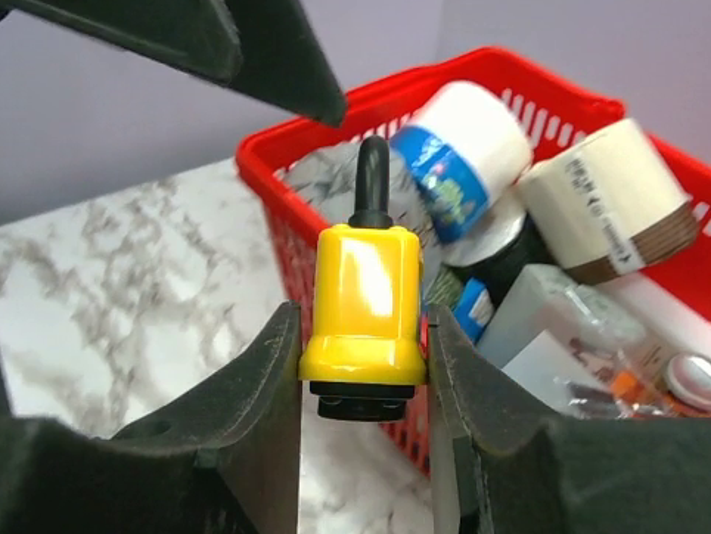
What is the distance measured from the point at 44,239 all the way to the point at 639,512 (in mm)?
770

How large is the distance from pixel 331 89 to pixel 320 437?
0.381 m

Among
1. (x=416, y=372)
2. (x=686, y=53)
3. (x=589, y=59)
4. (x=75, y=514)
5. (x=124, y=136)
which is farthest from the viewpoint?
(x=124, y=136)

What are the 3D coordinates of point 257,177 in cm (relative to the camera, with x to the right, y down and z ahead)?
(-7.0, -6.4, 42.0)

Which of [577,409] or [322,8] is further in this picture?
[322,8]

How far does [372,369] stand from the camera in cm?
11.8

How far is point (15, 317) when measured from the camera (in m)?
0.623

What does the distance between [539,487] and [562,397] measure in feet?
1.351

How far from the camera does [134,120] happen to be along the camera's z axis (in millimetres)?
749

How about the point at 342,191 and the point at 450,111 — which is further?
the point at 450,111

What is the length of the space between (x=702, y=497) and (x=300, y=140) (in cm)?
46.3

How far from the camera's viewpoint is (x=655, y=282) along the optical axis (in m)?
0.536

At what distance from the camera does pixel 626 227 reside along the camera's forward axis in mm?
432

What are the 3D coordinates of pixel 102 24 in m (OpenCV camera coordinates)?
(-0.069, -0.066, 0.158)

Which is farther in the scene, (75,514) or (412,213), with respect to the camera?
(412,213)

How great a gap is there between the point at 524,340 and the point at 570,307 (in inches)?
1.66

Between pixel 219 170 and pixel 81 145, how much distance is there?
0.170 meters

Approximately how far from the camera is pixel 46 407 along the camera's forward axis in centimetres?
55.5

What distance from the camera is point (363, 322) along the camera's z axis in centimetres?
12.2

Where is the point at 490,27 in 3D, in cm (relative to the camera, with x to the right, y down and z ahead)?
(19.9, -35.4, 82.8)

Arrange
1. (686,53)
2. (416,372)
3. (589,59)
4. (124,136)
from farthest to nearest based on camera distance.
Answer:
(124,136) → (589,59) → (686,53) → (416,372)

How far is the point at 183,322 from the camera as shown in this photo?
24.72 inches

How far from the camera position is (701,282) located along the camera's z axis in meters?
0.503
